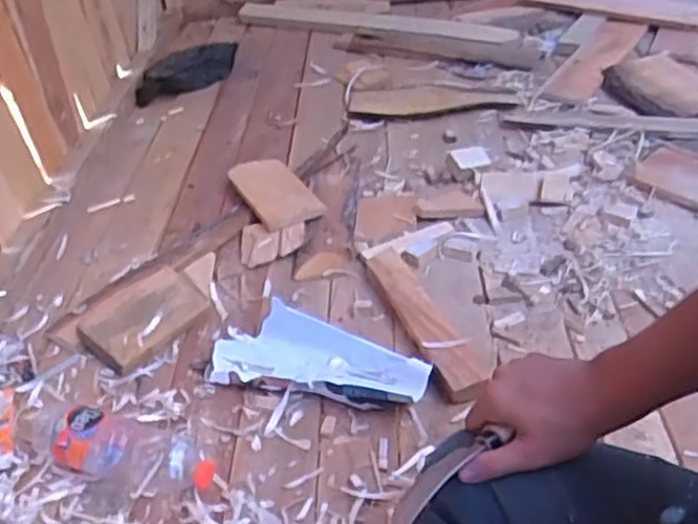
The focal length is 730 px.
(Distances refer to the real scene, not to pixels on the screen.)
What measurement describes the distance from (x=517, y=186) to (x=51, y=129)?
0.81 metres

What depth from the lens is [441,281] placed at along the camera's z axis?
1.01 meters

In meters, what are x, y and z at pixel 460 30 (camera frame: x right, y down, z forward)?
(0.264, -0.547, 1.736)

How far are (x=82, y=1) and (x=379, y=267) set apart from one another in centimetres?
92.4

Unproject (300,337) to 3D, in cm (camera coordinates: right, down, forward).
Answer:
(-6.2, 9.6, 92.7)

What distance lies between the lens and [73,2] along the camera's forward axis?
1.45m

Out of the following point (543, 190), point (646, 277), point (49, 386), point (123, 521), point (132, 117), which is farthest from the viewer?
point (132, 117)

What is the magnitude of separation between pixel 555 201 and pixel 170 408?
2.181ft

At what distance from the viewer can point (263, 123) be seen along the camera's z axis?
4.933 feet

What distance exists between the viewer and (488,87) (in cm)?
153.8

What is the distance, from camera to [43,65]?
4.220 feet

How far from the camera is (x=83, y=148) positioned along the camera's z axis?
139.5cm

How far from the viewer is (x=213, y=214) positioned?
3.910 feet

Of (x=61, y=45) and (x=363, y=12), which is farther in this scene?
(x=363, y=12)

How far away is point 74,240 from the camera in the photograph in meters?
1.15

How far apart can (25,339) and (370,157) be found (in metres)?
0.66

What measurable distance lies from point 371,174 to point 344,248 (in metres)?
0.24

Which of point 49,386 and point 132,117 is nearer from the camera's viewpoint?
point 49,386

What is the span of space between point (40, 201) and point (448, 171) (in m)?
0.69

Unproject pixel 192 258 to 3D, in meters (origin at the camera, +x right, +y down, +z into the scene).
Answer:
(-0.224, -0.005, 1.048)

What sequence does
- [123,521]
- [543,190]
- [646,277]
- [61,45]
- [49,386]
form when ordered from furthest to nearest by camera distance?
[61,45] > [543,190] > [646,277] > [49,386] > [123,521]

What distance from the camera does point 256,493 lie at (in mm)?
757
